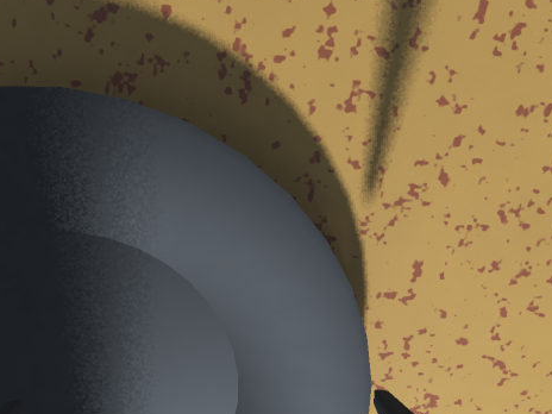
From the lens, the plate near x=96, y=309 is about 13 centimeters away.
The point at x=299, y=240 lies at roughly 12 centimeters from the camera.
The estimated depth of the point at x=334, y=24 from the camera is 13 centimeters.
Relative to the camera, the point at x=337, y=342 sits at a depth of 13 centimeters.
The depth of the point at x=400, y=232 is 14 centimeters.
